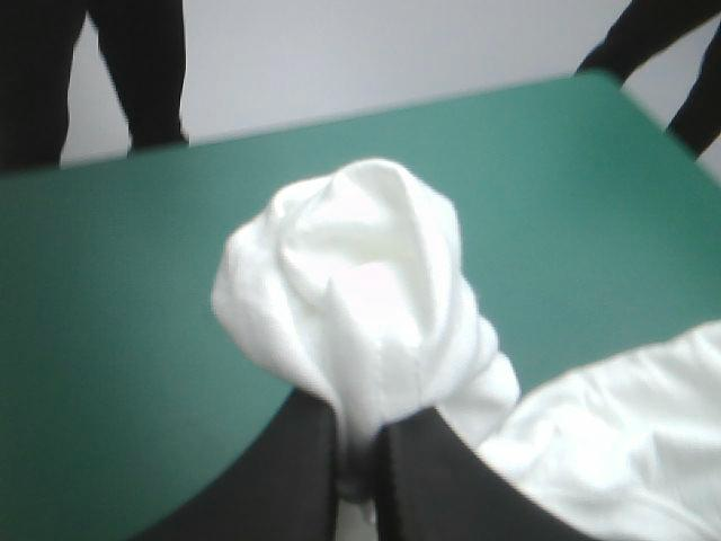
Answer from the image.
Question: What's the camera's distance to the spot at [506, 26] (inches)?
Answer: Depth: 91.9 in.

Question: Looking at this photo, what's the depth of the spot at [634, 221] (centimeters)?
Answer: 67.4 cm from the camera.

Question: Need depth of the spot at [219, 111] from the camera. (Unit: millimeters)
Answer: 1769 mm.

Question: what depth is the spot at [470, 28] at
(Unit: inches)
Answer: It's about 89.7 in away.

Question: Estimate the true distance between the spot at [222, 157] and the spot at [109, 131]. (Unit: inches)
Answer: I get 47.8 in.

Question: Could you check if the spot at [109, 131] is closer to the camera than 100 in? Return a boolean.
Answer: true

